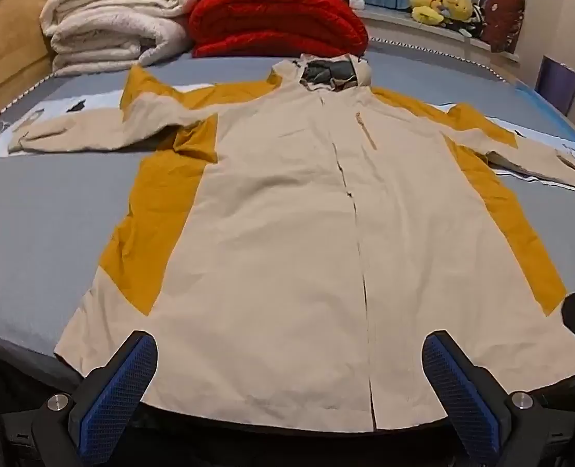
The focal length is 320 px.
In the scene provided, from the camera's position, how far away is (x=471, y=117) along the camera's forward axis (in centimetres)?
61.9

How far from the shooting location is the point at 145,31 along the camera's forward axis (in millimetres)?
757

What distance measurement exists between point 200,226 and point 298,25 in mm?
788

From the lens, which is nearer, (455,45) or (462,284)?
(462,284)

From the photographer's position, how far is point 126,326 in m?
0.260

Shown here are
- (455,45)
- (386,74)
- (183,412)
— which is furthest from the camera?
(455,45)

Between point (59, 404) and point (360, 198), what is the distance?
0.382 metres

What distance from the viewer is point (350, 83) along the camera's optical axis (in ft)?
2.215

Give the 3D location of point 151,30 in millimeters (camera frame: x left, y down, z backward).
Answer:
(415, -619, -756)

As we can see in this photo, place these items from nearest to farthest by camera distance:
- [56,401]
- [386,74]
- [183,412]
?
1. [56,401]
2. [183,412]
3. [386,74]

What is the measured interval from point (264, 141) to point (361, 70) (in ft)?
1.159

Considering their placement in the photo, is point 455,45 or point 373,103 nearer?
point 373,103

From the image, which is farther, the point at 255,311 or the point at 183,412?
the point at 255,311

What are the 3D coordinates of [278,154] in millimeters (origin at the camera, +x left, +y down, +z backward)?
(14, -119, -471)

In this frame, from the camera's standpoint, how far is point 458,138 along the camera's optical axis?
56.7 cm

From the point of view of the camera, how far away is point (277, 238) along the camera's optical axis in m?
0.350

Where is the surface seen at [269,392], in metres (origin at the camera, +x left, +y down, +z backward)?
(0.015, 0.128, -0.232)

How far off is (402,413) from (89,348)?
274 mm

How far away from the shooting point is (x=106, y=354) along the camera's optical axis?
230 mm

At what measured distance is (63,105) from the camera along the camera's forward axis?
26.28 inches

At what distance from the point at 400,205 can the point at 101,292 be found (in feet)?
1.187

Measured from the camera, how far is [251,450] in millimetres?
479

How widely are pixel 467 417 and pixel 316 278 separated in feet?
0.788
